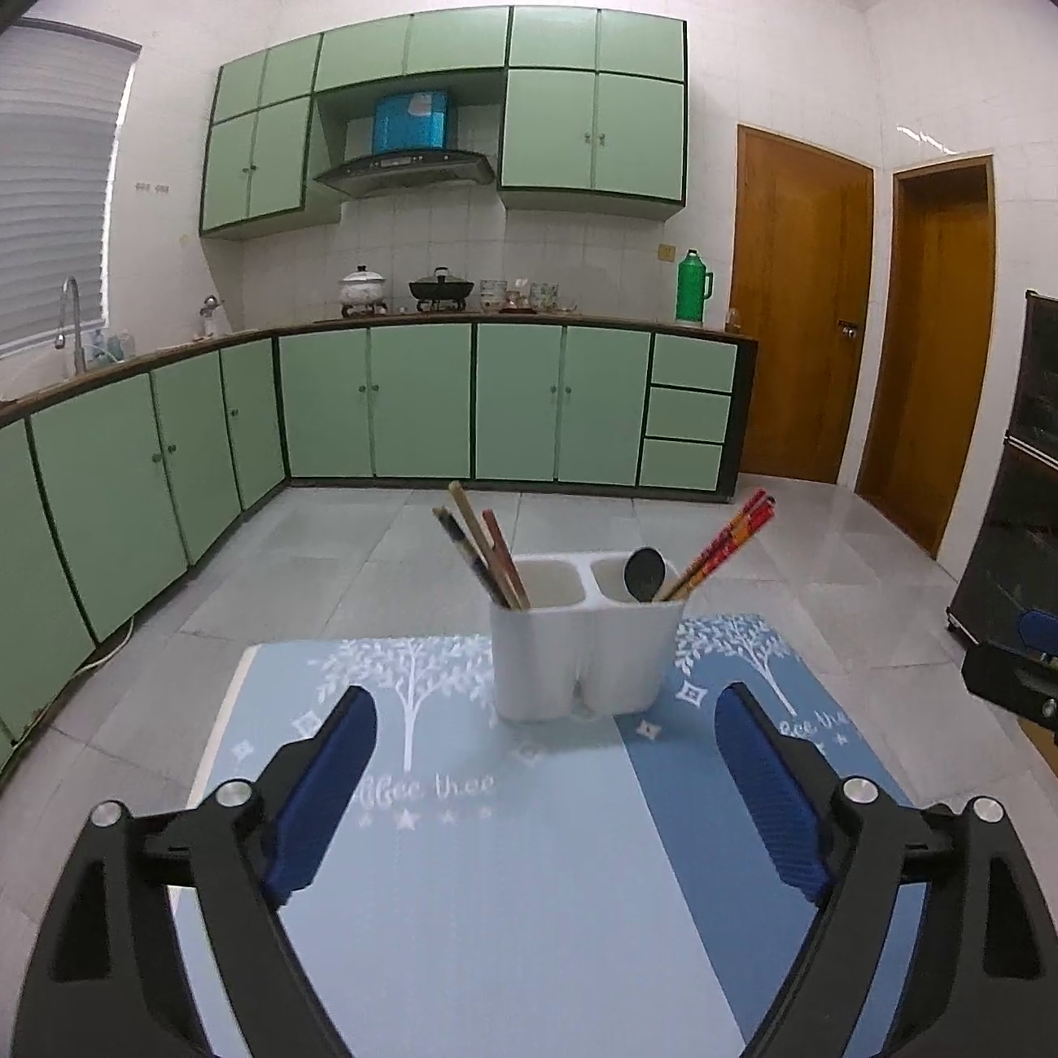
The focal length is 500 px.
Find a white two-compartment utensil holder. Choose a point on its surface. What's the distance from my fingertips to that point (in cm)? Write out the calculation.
Where the fingertips would meet: at (544, 681), depth ≈ 13.1 cm
White two-compartment utensil holder: at (587, 651), depth ≈ 37.6 cm
Ahead = object depth - fingertip depth = 37.6 - 13.1 = 24.5 cm
Right of the fingertips ≈ 3.3 cm
Down from the fingertips ≈ 4.2 cm
Straight-line distance = √(ahead² + right² + down²) = √(24.5² + 3.3² + 4.2²) = 25.1 cm
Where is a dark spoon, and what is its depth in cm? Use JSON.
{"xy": [644, 574], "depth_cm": 40.1}
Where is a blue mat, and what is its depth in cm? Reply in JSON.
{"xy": [546, 855], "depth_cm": 28.8}
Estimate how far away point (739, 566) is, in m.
1.703
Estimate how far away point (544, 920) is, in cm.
24.6
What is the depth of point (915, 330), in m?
1.984
